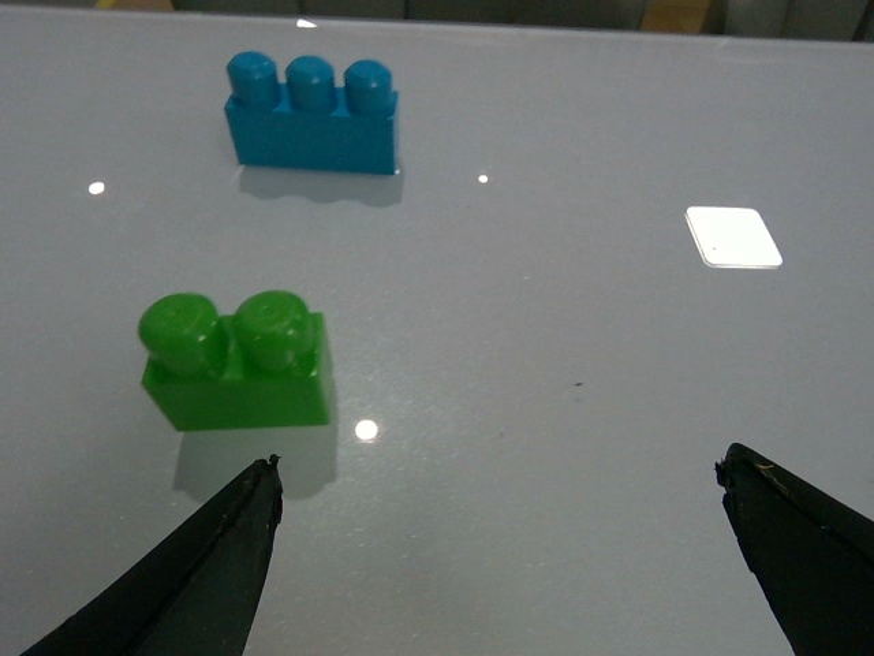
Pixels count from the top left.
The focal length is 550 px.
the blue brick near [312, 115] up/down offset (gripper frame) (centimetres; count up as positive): 2.4
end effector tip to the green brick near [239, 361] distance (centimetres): 12.7
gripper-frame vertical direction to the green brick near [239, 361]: down
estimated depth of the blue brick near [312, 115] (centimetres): 30.6
